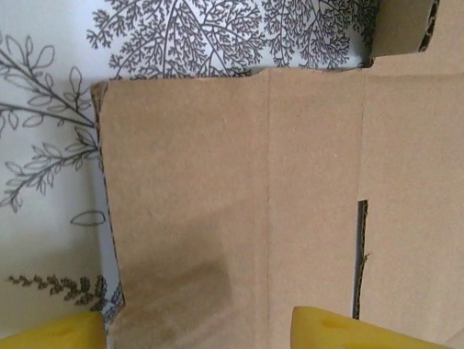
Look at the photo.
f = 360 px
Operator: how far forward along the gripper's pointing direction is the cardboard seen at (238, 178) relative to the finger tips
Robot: Approx. 2.9 centimetres
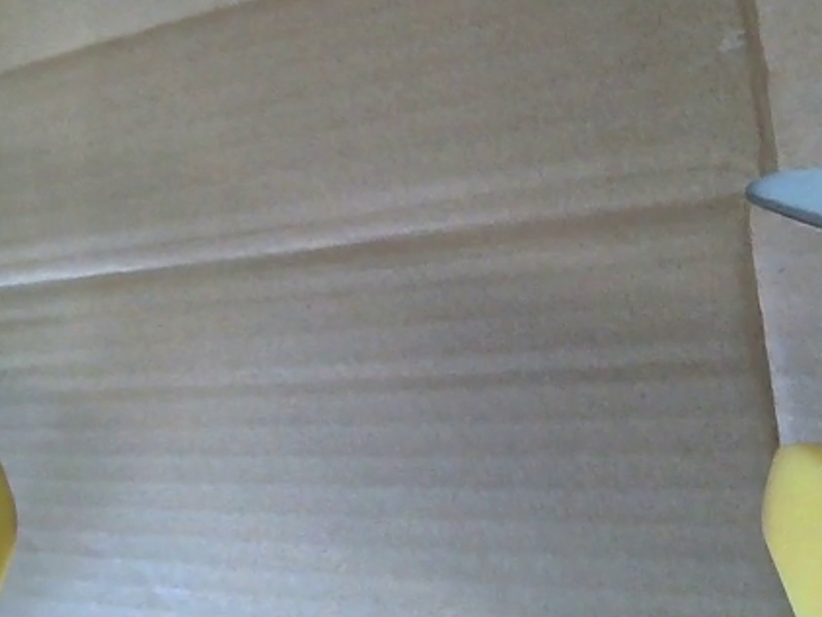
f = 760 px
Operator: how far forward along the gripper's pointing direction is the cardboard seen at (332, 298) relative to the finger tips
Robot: Approx. 6.2 centimetres
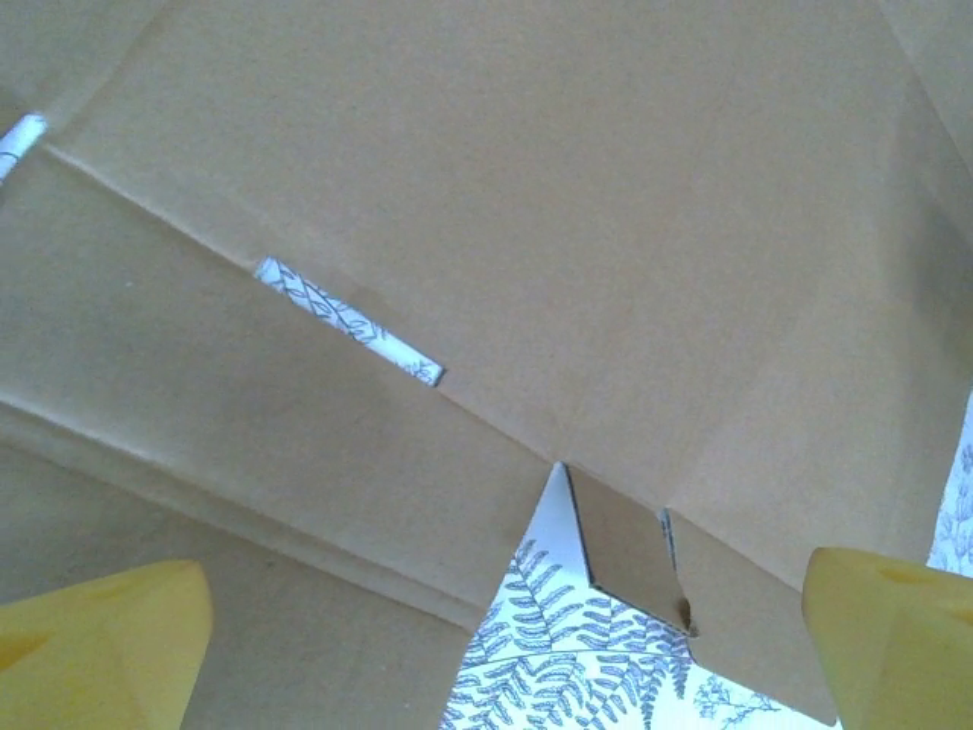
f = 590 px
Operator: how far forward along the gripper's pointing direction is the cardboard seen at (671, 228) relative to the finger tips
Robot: Approx. 15.2 centimetres
